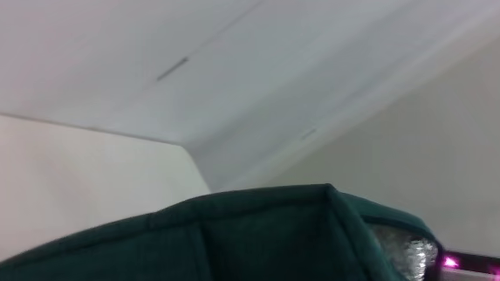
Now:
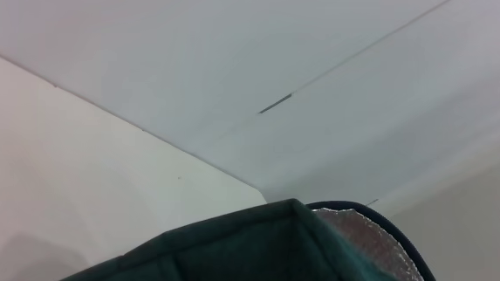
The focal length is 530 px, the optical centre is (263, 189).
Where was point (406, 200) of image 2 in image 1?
[343, 125]
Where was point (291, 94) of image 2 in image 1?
[184, 57]
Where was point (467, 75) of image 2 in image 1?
[378, 8]
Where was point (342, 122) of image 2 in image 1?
[252, 72]
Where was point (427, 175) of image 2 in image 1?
[359, 101]
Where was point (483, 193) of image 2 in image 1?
[419, 109]
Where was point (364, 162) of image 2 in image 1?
[288, 102]
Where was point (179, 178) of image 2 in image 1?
[73, 161]
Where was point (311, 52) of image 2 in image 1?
[193, 15]
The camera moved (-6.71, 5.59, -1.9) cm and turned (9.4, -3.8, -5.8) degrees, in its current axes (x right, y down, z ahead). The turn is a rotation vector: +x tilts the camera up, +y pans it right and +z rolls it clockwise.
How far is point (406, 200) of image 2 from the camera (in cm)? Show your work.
In image 1: (343, 125)
Lens distortion: small
Corrected for the turn = (343, 125) rotated by (-9.4, 3.8, 5.8) degrees = (381, 222)
Shift in x = 381 - 406 = -25 px
Pixels from centre = 381 - 263 = 118 px
Depth = (focal length * move right - pixels from centre * move ahead) / shift = (530 * (-6.71) - 118 * (-1.9)) / (-25) = (-3556.3 - (-224.2)) / (-25) = -3332.1 / (-25) = 133.3 cm
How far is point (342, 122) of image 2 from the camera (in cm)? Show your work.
In image 1: (252, 72)
Lens distortion: small
Corrected for the turn = (252, 72) rotated by (-9.4, 3.8, 5.8) degrees = (294, 162)
Shift in x = 294 - 342 = -48 px
Pixels from centre = 294 - 263 = 31 px
Depth = (focal length * move right - pixels from centre * move ahead) / shift = (530 * (-6.71) - 31 * (-1.9)) / (-48) = (-3556.3 - (-58.9)) / (-48) = -3497.4 / (-48) = 72.9 cm
